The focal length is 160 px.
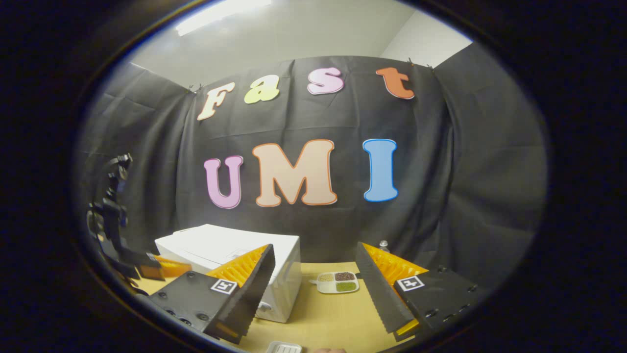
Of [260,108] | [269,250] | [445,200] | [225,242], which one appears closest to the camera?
[269,250]

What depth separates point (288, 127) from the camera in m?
0.72

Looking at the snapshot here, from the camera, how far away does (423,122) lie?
62.0 centimetres

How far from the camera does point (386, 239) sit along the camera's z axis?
0.66 meters

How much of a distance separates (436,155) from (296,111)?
763 millimetres

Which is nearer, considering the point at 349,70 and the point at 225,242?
the point at 225,242

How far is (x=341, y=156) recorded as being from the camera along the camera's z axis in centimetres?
68.9

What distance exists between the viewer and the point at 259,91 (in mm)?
770

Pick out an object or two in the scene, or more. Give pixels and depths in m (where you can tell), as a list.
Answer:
- white ribbed box [284, 348]
- divided food tray [338, 283]: 0.512 m
- microwave [230, 245]: 0.396 m

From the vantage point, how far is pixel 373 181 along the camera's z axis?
66.9cm

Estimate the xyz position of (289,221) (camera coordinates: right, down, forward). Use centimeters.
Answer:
(-11.8, 22.5, 71.5)

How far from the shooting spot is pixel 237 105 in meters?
0.79

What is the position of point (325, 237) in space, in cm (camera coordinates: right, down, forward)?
(5.5, 30.8, 69.6)

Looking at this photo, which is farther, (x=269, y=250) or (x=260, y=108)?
(x=260, y=108)

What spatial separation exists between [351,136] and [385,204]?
1.279 feet

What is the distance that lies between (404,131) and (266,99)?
760 millimetres

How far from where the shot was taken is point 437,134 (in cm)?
59.7

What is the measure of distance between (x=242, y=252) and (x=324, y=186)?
45.9 cm
